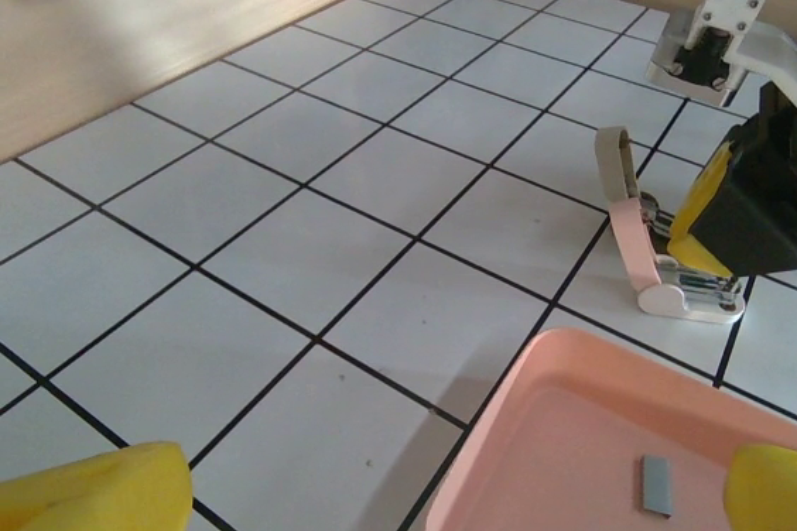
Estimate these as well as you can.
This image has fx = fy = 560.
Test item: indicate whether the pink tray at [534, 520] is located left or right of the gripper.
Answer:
Right.
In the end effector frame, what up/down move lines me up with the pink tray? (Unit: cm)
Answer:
Down 13.9 cm.
